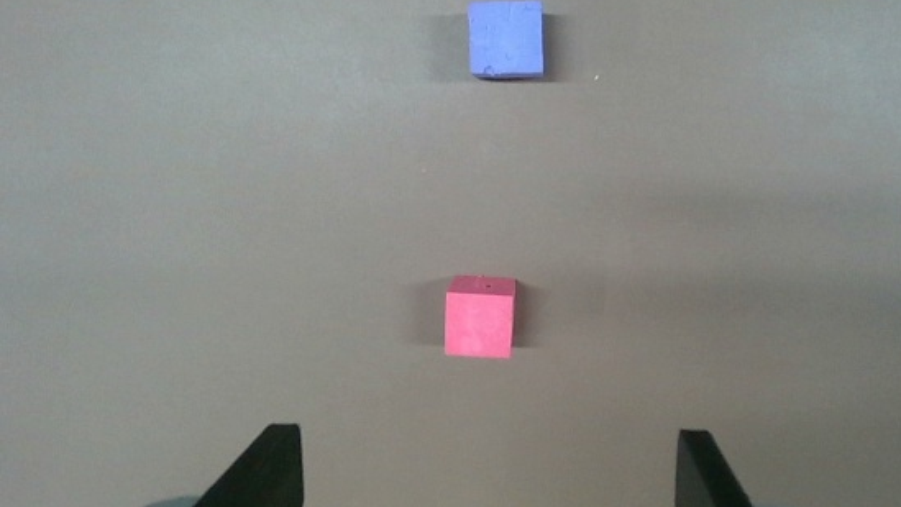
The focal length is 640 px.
Before I pick it up, is the pinkish-red cube at pixel <480, 301> wider than 3 cm? Return JSON.
Answer: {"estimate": true}
For a two-finger grasp, how wide is the purple-blue cube at pixel <504, 25>? I need it in centimeters. Return JSON.
Answer: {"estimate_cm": 6.0}
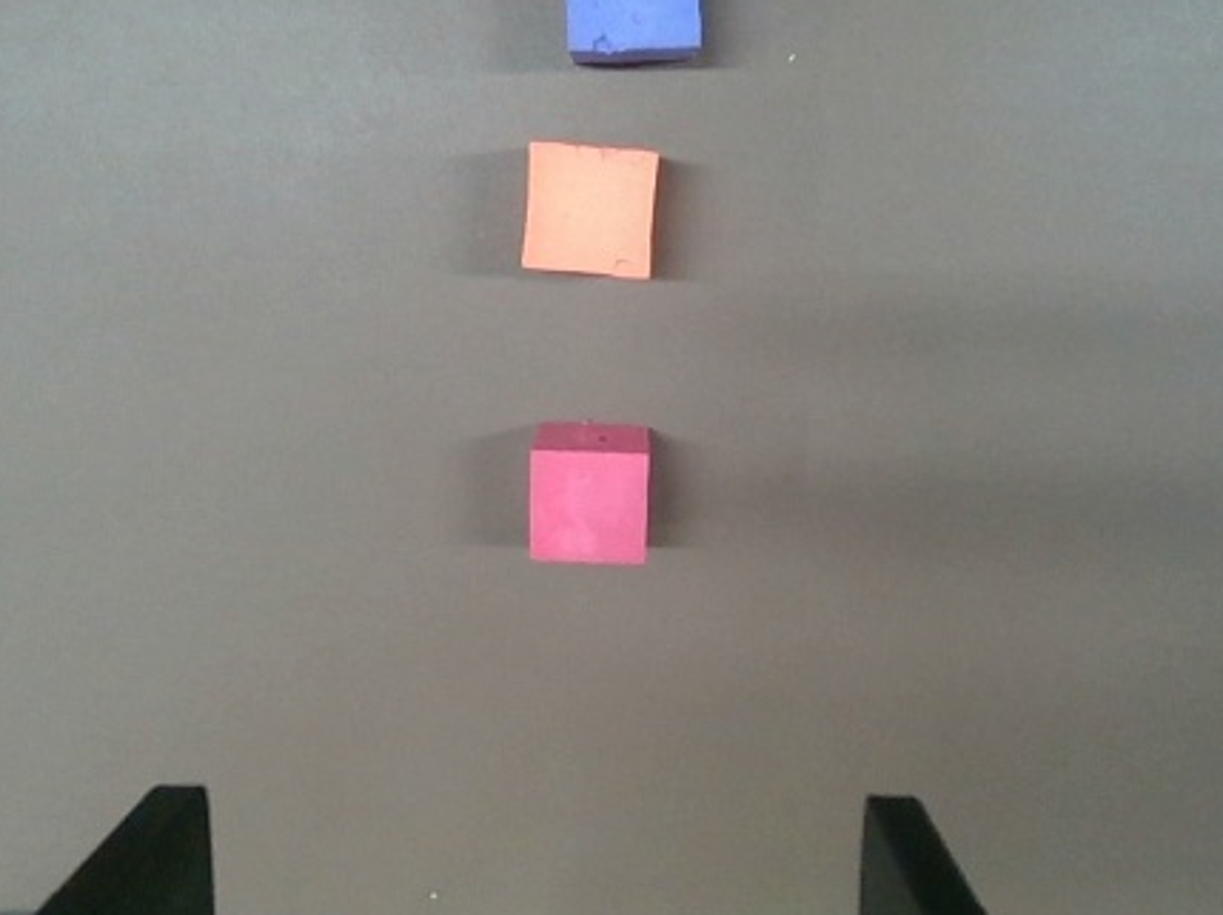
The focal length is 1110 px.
Before I pick it up, is the orange block wider than 2 cm? Return JSON.
Answer: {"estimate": true}
